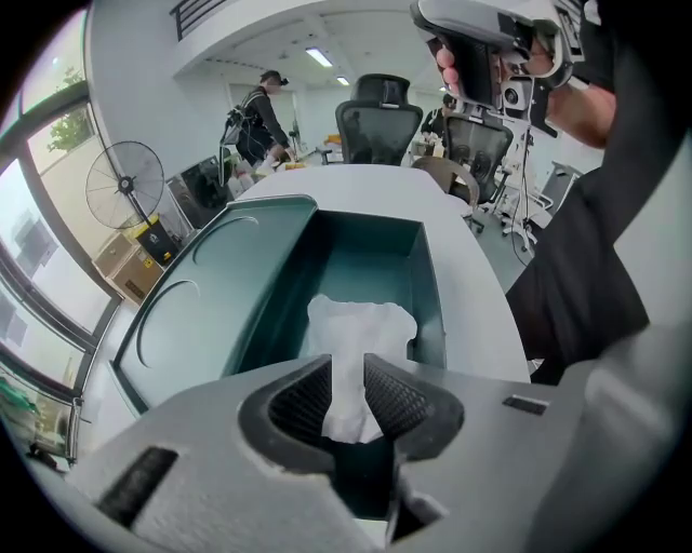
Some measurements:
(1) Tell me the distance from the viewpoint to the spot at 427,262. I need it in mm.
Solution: 146
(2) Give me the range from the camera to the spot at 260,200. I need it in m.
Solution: 0.190
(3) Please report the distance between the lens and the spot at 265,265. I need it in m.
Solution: 0.130
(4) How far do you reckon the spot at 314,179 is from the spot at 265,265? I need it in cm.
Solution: 44.6
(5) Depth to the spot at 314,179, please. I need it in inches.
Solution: 18.3
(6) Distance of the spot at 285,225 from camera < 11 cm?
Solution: Nope.
